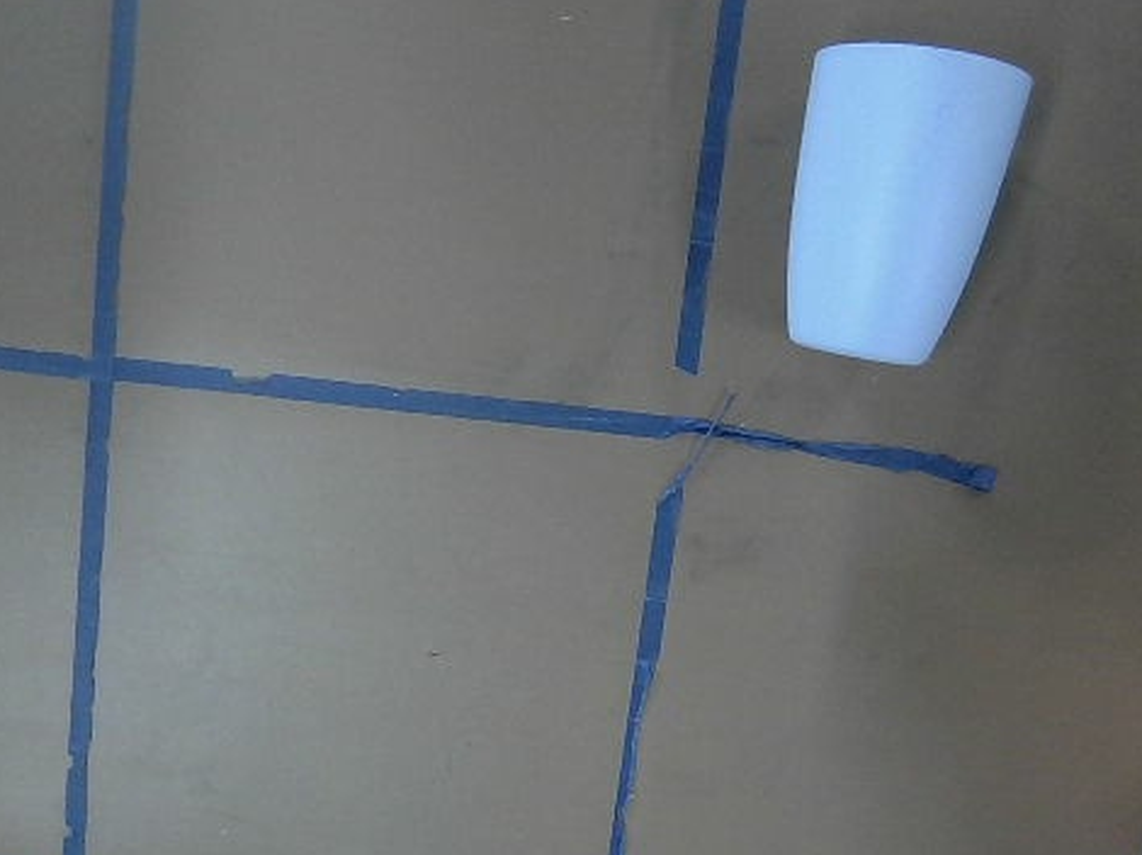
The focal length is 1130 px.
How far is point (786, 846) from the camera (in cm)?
50.2
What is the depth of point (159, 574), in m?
0.485
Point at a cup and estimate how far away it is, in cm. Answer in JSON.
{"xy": [909, 125], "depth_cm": 39.5}
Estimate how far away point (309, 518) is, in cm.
48.1
